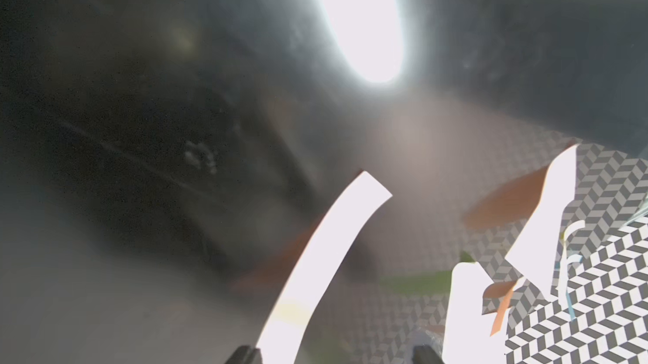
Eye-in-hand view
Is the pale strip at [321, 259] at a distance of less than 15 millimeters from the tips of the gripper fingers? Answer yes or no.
no
